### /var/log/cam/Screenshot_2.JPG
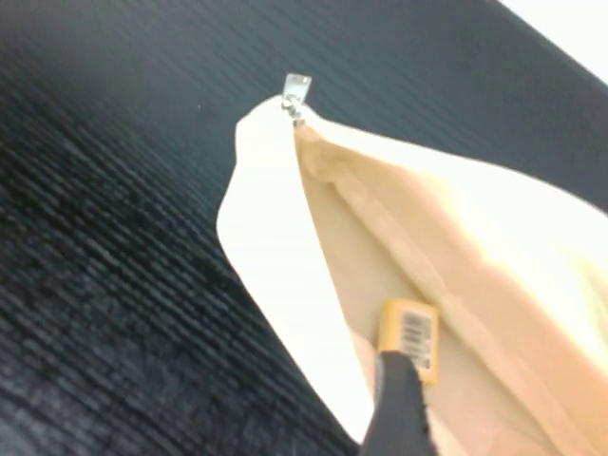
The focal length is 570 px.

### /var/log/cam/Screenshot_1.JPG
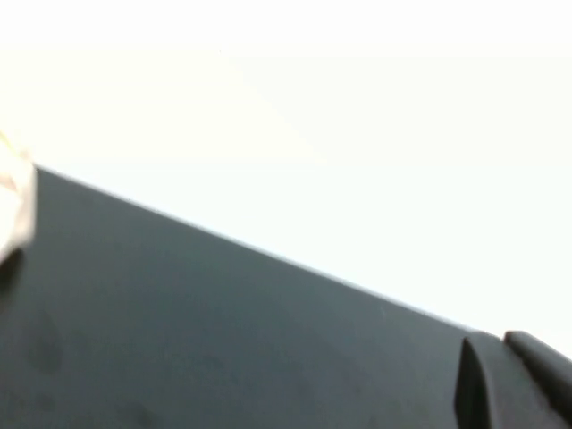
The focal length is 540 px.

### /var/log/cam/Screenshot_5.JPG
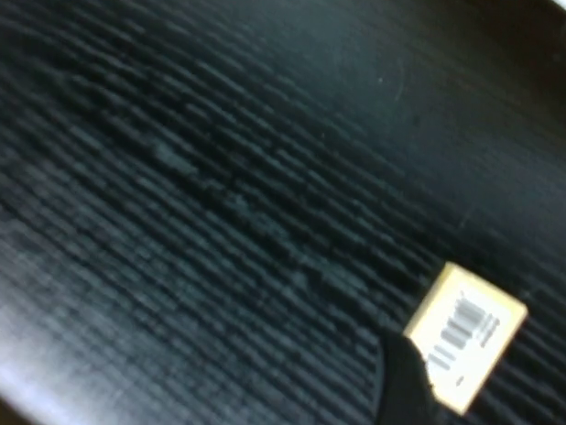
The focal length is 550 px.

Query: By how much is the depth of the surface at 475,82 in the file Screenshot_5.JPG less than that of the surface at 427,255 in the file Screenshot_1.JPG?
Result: 39 cm
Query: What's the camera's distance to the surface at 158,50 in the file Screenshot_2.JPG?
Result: approx. 28 cm
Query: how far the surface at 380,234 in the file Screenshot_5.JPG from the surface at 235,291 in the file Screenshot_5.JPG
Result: approx. 5 cm
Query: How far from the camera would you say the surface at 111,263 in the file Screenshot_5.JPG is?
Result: approx. 17 cm
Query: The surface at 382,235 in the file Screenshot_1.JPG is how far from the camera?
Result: approx. 55 cm
